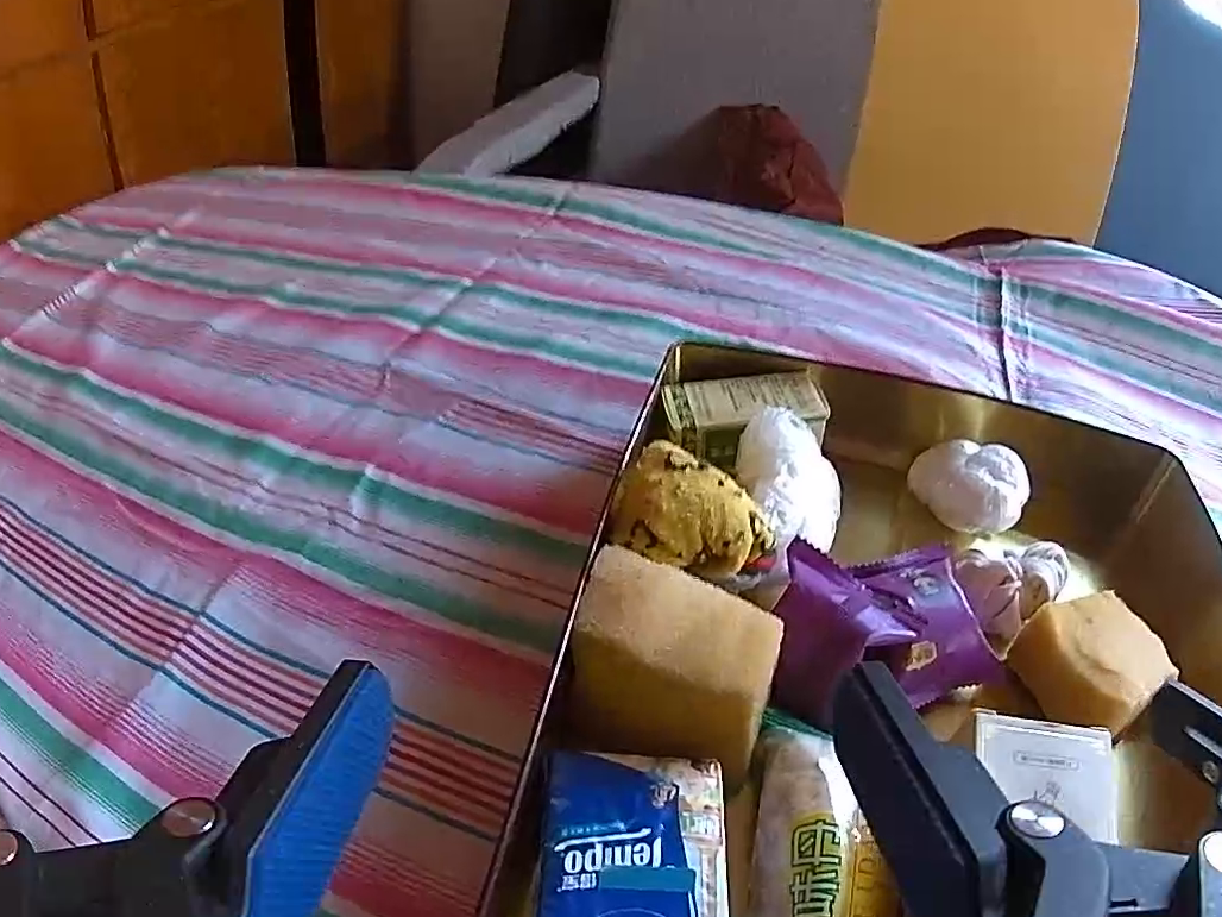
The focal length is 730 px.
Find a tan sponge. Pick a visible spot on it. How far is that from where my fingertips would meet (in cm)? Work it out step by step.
Where the fingertips would meet: pixel (609, 661), depth ≈ 13.1 cm
Tan sponge: pixel (675, 661), depth ≈ 20.5 cm
Ahead = object depth - fingertip depth = 20.5 - 13.1 = 7.4 cm
Right of the fingertips ≈ 1.9 cm
Down from the fingertips ≈ 2.0 cm
Straight-line distance = √(ahead² + right² + down²) = √(7.4² + 1.9² + 2.0²) = 7.9 cm
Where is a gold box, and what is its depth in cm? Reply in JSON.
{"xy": [1117, 501], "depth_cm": 31.7}
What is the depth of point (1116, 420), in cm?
39.9
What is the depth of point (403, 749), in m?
0.231
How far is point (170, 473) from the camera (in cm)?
32.1
